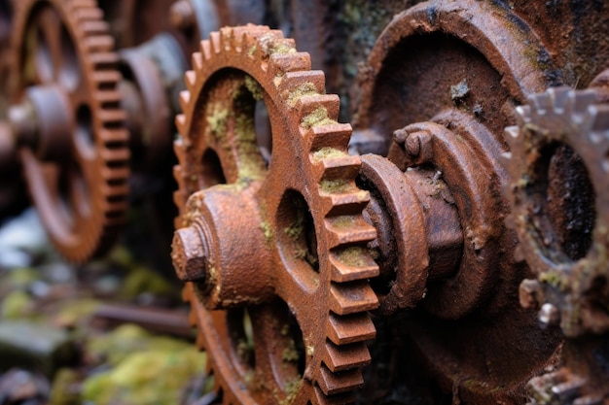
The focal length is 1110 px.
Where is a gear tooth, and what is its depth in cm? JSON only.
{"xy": [348, 230], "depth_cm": 79.5}
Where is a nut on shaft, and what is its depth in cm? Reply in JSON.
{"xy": [189, 254], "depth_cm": 90.0}
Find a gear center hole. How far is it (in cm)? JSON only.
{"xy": [562, 203], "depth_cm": 80.6}
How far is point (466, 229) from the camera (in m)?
0.862
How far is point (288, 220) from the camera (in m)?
0.902
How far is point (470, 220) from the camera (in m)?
0.858
